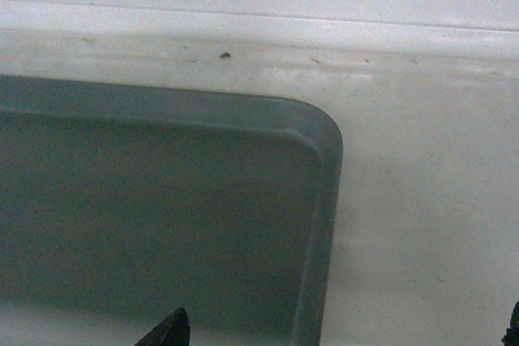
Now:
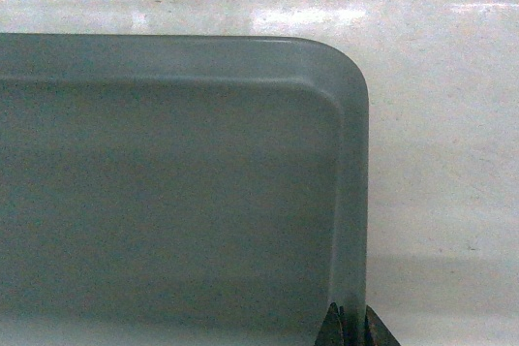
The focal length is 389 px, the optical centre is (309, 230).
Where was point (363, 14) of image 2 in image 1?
[363, 84]
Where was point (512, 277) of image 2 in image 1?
[473, 306]
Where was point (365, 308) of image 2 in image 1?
on the gripper
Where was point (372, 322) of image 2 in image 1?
on the gripper
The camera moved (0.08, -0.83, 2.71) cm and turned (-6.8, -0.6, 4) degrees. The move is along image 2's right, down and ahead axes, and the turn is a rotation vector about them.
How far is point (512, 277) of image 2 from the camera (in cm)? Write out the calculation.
Match in image 1: (473, 306)
Lens distortion: small
Without the rotation = (473, 306) rotated by (6.8, 0.6, -4) degrees = (479, 248)
Parallax in x = 479 - 512 = -33 px
Pixels from centre = 479 - 309 = 170 px
Depth = (focal length * move right - pixels from centre * move ahead) / parallax = (389 * 0.08 - 170 * 2.71) / (-33) = (31.12 - 460.7) / (-33) = -429.58 / (-33) = 13.0 cm
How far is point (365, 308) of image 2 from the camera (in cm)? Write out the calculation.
Match in image 1: it moves with the camera, so can't triangulate
Depth by eye ≈ 9.4 cm
